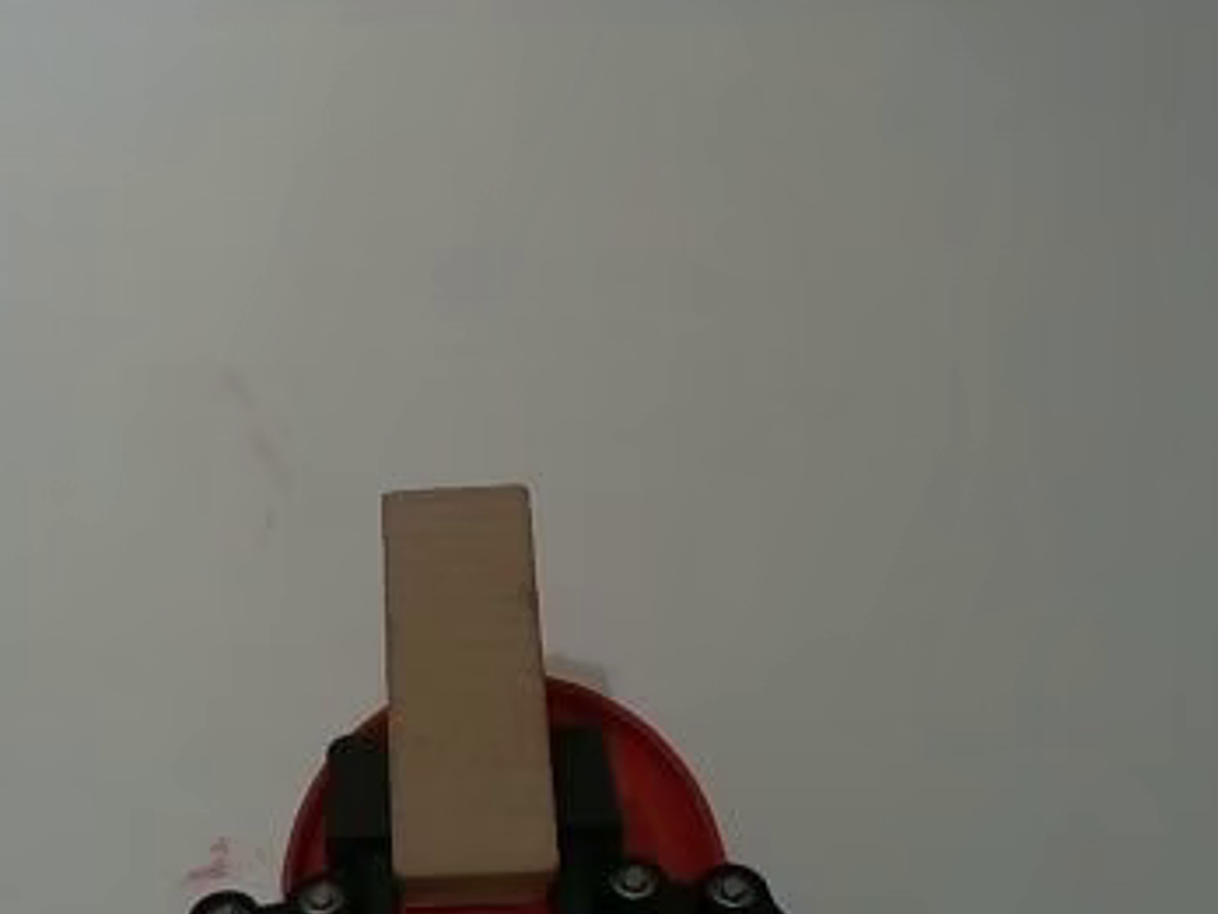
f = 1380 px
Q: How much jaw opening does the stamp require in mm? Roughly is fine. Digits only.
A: 19
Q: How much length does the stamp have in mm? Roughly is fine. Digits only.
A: 49
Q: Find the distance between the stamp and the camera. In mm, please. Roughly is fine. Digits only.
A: 163
